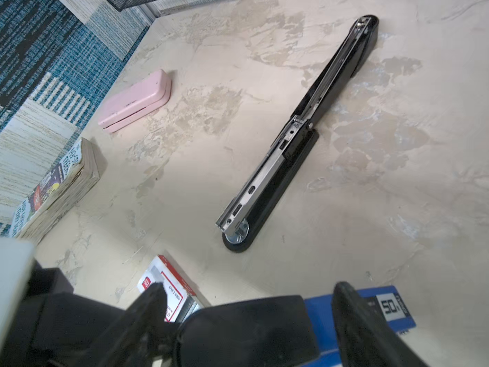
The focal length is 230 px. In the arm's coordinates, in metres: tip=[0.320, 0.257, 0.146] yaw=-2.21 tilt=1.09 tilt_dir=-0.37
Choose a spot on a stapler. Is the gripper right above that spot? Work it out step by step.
Stapler: at (294, 133)
Going straight down, the gripper lands at: (260, 301)
Error right in the image ≈ 0.009 m
Error up in the image ≈ 0.146 m
Image right, in the arm's axes = (cos(yaw), sin(yaw)) = (cos(-2.21), sin(-2.21)) = (-0.597, -0.803)
Image up, in the arm's axes = (-sin(yaw), cos(yaw)) = (0.803, -0.597)
Move = error right × image right + error up × image up = 0.009 × (-0.597, -0.803) + 0.146 × (0.803, -0.597) = (0.112, -0.094) m
Target = tip + move = (0.320, 0.257) + (0.112, -0.094) = (0.432, 0.163) m
Length of the move = √(0.112² + (-0.094)²) = 0.146 m
Lined up (within 0.02 m)? 0.146 ≥ 0.02, so no
